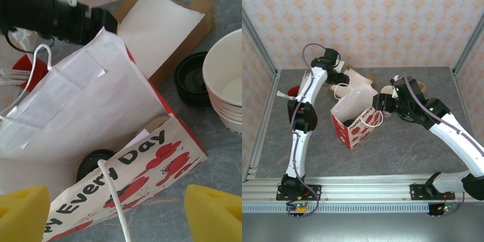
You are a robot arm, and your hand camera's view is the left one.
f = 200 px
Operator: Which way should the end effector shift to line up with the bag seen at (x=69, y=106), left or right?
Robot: Left
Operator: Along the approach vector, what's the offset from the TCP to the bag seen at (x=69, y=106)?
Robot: 160 millimeters
